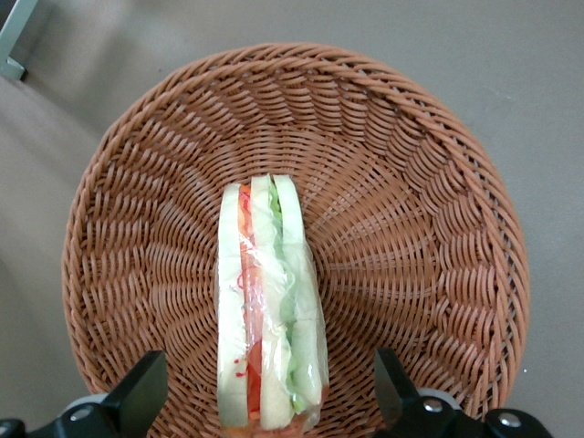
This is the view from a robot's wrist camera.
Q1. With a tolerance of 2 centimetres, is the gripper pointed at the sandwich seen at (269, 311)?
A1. yes

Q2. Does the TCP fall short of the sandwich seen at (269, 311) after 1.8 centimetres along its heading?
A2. no

